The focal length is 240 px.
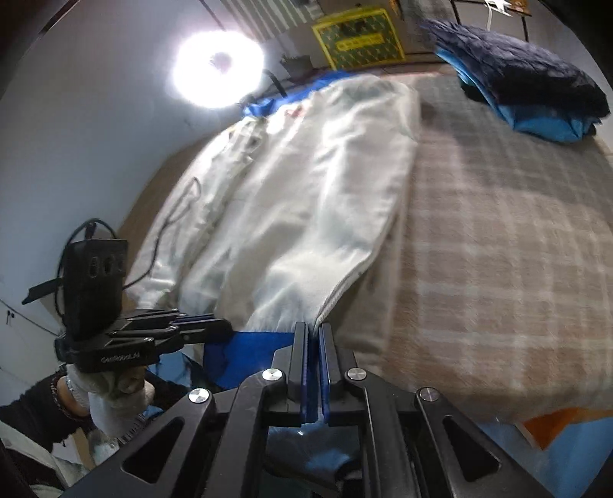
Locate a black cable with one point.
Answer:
(180, 207)

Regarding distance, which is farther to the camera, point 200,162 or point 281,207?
point 200,162

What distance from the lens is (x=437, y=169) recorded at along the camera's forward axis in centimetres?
20.7

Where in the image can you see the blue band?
(249, 353)

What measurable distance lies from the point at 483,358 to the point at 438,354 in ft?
0.114

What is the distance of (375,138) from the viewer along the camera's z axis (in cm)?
25.4

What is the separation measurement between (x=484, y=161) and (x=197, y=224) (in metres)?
0.427

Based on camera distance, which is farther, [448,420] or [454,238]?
[454,238]

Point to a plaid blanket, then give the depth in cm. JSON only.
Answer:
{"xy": [498, 249], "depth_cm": 14.2}

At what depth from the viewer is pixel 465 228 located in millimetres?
166

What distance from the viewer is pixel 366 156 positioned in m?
0.242

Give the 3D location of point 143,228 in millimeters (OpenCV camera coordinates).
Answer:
(-1266, -277, 1486)

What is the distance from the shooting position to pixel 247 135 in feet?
1.413

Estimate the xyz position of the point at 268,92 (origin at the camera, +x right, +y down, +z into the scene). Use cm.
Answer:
(-21.7, -96.7, 105.4)

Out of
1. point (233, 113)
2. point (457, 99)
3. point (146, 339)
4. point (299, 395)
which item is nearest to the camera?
point (299, 395)

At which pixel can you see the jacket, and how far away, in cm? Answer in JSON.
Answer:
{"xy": [307, 199], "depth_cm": 26.2}

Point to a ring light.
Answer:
(218, 69)

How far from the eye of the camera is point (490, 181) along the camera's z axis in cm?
17.0

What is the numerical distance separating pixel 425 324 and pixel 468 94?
396 mm

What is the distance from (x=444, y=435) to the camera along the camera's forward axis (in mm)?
44

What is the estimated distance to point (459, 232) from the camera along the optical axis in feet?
0.549

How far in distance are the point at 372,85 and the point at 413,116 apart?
131mm
